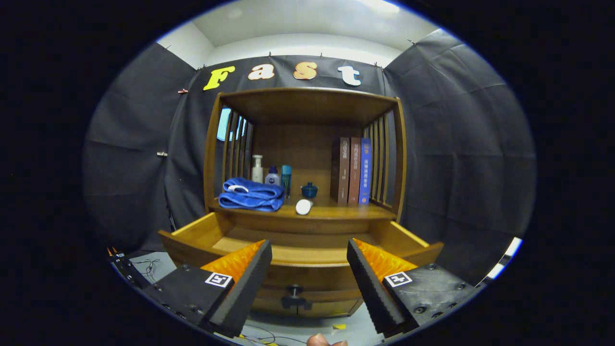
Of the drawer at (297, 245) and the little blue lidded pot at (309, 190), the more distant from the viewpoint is the little blue lidded pot.
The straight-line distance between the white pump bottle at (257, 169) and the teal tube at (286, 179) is 12 centimeters.
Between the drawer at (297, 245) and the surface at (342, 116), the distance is 54 centimeters.
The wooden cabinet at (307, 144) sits 71 centimeters from the camera.
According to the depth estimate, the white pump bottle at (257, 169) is 58 centimeters from the camera.
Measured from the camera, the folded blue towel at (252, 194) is 41 centimeters away.
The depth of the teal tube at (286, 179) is 58 centimeters.
